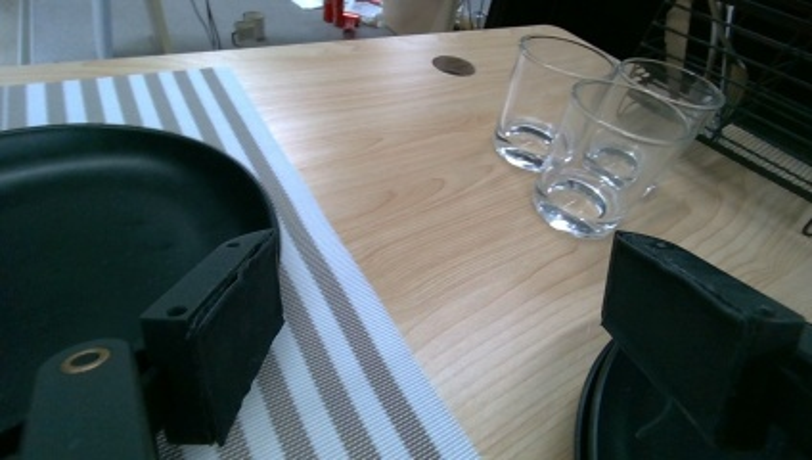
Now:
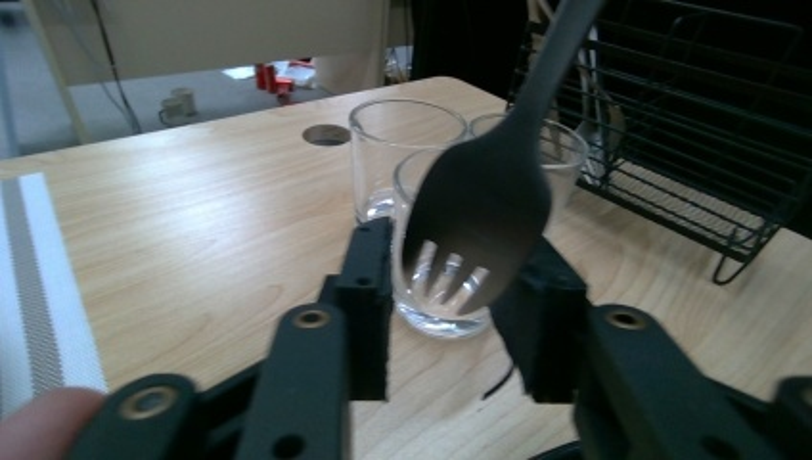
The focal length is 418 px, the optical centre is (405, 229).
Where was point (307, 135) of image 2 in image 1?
[435, 63]
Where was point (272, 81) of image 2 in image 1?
[340, 15]
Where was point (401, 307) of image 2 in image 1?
[541, 209]
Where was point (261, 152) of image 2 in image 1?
[400, 72]
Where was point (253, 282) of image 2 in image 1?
[420, 174]
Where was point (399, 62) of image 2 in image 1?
[468, 9]
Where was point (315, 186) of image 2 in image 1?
[452, 107]
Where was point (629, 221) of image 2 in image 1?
[727, 175]
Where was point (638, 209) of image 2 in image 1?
[745, 162]
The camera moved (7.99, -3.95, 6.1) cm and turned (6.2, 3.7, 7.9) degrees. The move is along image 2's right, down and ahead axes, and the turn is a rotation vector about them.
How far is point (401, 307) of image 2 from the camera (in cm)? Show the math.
Match in image 1: (541, 209)
Lens distortion: small
With the camera's turn undone = (541, 209) rotated by (-6.2, -3.7, -7.9) degrees = (511, 238)
Parallax in x = 511 - 401 = 110 px
Pixels from centre = 511 - 405 = 106 px
Depth = (focal length * move right - pixels from centre * move ahead) / parallax = (418 * 7.99 - 106 * 6.1) / 110 = (3339.82 - 646.6) / 110 = 2693.22 / 110 = 24.5 cm
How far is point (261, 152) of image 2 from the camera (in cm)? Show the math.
Match in image 1: (400, 72)
Lens distortion: small
With the camera's turn undone = (400, 72) rotated by (-6.2, -3.7, -7.9) degrees = (356, 125)
Parallax in x = 356 - 261 = 95 px
Pixels from centre = 356 - 405 = -49 px
Depth = (focal length * move right - pixels from centre * move ahead) / parallax = (418 * 7.99 - (-49) * 6.1) / 95 = (3339.82 - (-298.9)) / 95 = 3638.72 / 95 = 38.3 cm
